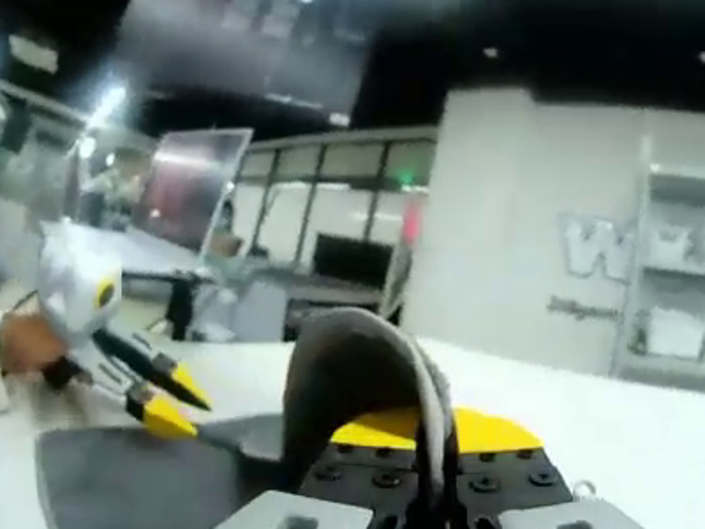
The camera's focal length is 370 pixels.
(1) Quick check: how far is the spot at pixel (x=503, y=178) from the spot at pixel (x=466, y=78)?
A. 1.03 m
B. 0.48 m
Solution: A. 1.03 m
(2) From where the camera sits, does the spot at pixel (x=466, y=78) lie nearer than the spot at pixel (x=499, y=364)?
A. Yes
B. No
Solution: B. No
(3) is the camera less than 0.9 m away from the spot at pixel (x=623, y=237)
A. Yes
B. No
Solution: B. No
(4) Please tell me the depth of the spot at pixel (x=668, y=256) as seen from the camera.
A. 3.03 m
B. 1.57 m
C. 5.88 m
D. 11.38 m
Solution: B. 1.57 m
